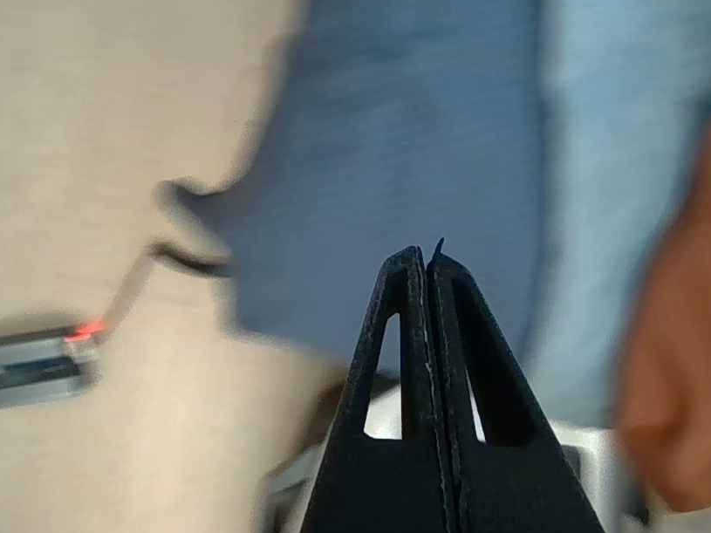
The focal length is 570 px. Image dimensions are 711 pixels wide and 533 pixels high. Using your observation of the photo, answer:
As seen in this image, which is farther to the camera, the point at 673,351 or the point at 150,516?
the point at 150,516

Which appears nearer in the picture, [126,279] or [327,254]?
[327,254]

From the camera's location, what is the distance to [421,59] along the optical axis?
320 mm

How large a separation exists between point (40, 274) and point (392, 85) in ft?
2.729

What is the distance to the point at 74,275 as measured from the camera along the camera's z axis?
951 mm

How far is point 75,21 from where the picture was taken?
87.3 centimetres

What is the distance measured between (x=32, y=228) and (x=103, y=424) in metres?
0.356

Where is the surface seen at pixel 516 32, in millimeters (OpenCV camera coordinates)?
(89, -128, 310)

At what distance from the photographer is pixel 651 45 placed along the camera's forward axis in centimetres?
30.8

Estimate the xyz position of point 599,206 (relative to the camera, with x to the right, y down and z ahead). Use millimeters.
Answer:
(146, -36, 332)

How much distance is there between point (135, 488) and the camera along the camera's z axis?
1.018m

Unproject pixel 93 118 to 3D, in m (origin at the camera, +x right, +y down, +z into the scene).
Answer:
(-0.414, -0.234, 0.912)

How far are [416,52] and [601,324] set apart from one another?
0.686 feet

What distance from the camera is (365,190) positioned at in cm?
34.4

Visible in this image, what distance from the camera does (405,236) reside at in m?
0.347

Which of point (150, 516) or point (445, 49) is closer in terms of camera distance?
point (445, 49)

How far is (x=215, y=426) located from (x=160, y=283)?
27.5 cm

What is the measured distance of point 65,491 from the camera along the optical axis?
3.309 feet

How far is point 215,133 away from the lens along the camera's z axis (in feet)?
3.096

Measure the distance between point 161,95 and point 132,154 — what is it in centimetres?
10.7

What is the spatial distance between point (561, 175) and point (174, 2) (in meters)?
0.788
